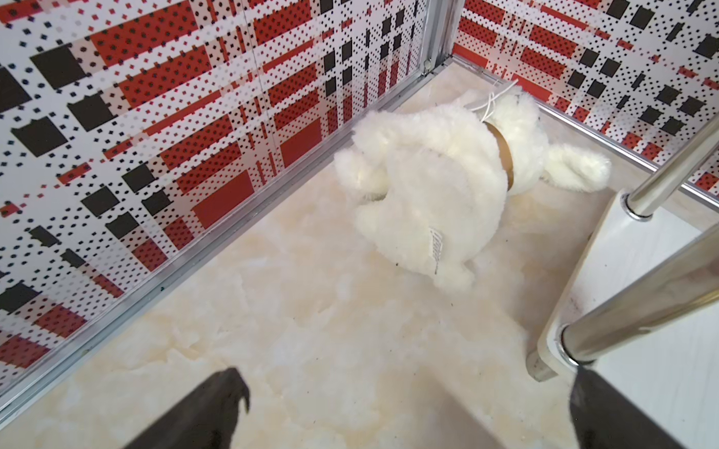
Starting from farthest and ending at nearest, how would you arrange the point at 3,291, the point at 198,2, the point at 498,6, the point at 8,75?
the point at 498,6
the point at 3,291
the point at 198,2
the point at 8,75

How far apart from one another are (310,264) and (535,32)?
44.4 cm

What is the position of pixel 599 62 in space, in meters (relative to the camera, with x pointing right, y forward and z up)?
(0.337, 0.431, 0.213)

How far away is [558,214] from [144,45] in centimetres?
41.9

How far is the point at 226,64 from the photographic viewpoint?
0.31 meters

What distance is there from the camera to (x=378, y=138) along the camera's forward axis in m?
0.28

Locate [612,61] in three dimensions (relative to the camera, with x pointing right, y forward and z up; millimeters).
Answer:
(348, 420, 209)

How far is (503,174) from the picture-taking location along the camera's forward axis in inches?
12.05

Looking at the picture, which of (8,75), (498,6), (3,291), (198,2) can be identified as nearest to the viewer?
(8,75)

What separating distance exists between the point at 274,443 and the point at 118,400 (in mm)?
121

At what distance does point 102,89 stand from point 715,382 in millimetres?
477

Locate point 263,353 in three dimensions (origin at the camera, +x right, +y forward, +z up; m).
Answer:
(-0.077, 0.309, -0.099)

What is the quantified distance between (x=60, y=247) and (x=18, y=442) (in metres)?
0.12

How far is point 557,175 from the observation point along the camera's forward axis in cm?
35.6

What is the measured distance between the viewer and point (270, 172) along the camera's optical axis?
1.457ft

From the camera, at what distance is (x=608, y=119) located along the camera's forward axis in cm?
47.1

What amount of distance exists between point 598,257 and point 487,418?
15.8cm

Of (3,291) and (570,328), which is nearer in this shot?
(570,328)

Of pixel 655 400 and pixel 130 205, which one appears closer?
pixel 655 400

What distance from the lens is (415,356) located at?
0.31m

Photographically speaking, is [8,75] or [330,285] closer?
[8,75]

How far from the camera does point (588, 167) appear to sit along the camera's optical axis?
0.33 metres

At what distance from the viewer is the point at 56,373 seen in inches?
13.56
